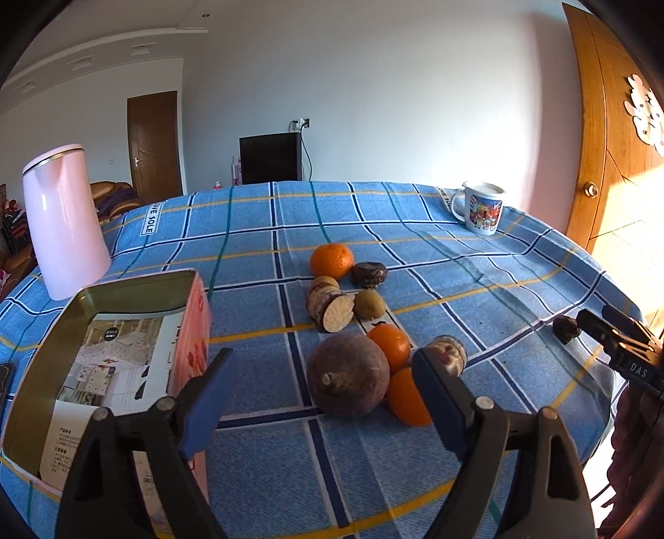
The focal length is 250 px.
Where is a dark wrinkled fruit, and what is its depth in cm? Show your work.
Pixel: (365, 274)
Endpoints: (350, 275), (386, 275)
Size in the image = 386 - 350 = 36 px
Physical size: about 3.7 cm
Depth = focal length * physical size / size in the image = 250 * 3.7 / 36 = 25.7 cm
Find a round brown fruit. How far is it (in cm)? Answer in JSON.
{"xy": [347, 367], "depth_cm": 12.2}
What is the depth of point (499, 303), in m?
0.237
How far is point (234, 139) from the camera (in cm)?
220.2
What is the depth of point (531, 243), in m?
0.369
